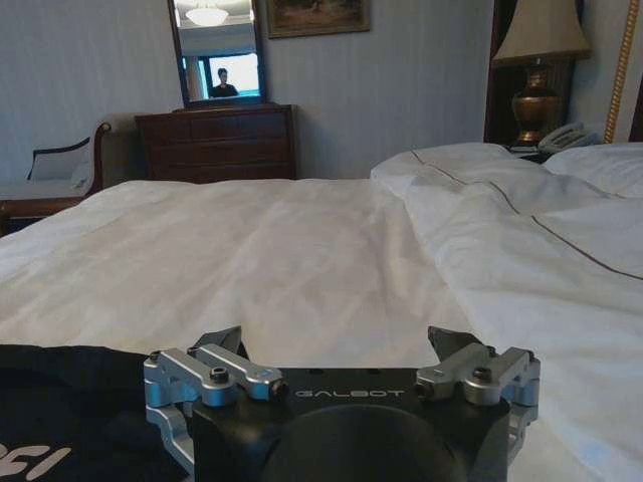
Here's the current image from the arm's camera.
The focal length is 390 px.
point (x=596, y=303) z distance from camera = 384 millimeters
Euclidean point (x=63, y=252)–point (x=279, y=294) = 499 millimeters
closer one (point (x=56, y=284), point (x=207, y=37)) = point (x=56, y=284)
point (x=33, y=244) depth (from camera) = 863 millimeters
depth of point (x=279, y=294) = 575 millimeters
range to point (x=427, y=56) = 3089 millimeters
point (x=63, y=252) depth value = 780 millimeters
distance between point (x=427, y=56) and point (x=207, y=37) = 1737 millimeters
